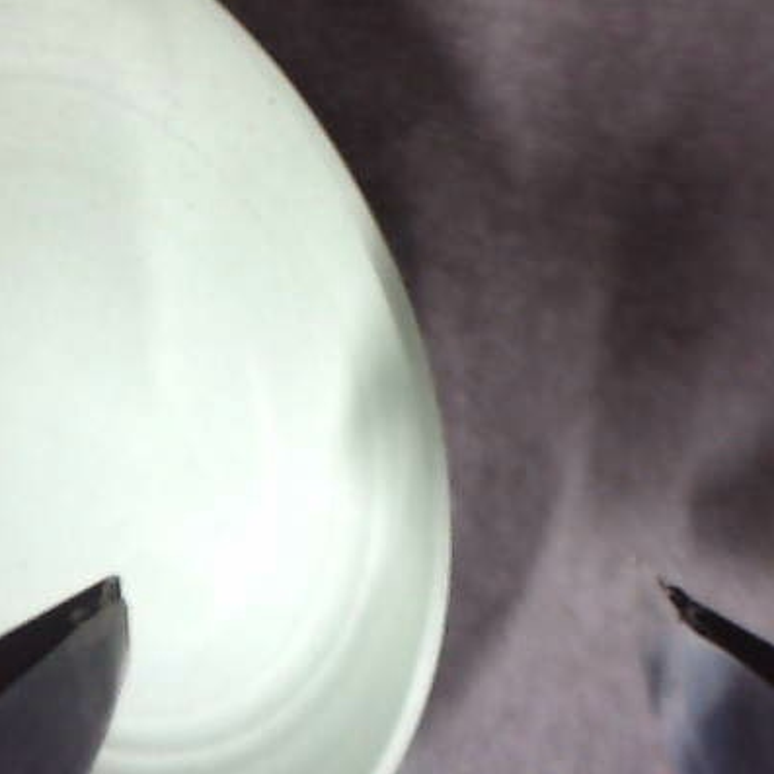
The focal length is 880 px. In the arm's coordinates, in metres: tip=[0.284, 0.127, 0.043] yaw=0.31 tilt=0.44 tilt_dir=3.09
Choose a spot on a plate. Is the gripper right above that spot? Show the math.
Plate: at (82, 320)
Spot straight below the gripper: (434, 555)
Gap right in the picture ≈ -0.084 m
Gap up in the picture ≈ 0.036 m
Picture right, in the arm's axes = (cos(yaw), sin(yaw)) = (cos(0.31), sin(0.31)) = (0.952, 0.305)
Picture up, in the arm's axes = (-sin(yaw), cos(yaw)) = (-0.305, 0.952)
Move = gap right × picture right + gap up × picture up = -0.084 × (0.952, 0.305) + 0.036 × (-0.305, 0.952) = (-0.091, 0.009) m
Goal = tip + move = (0.284, 0.127) + (-0.091, 0.009) = (0.193, 0.136) m
Length of the move = √((-0.091)² + 0.009²) = 0.091 m
Lined up (within 0.02 m)? 0.091 ≥ 0.02, so no
